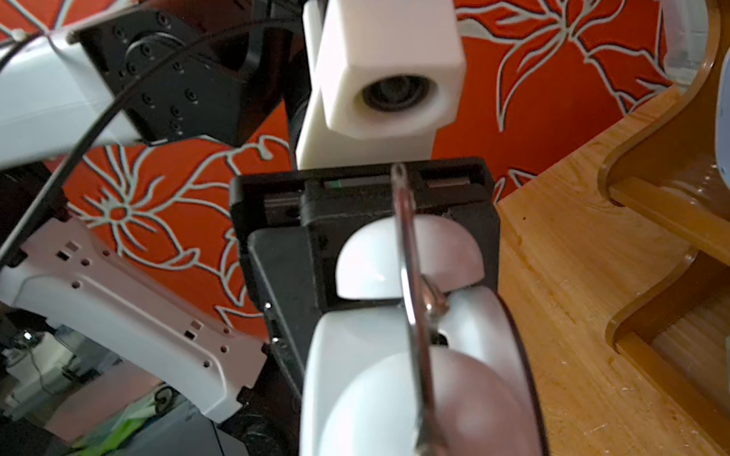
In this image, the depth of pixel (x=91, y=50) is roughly 28.6 cm.
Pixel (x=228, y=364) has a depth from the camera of 42.2 cm.
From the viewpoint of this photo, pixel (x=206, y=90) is 26.7 cm away.
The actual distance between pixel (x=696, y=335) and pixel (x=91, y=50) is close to 46.4 cm.
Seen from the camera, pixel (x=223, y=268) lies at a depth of 78.3 cm.
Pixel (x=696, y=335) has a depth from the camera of 36.6 cm.
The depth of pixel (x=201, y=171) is 71.9 cm.
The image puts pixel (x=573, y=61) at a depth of 69.5 cm.
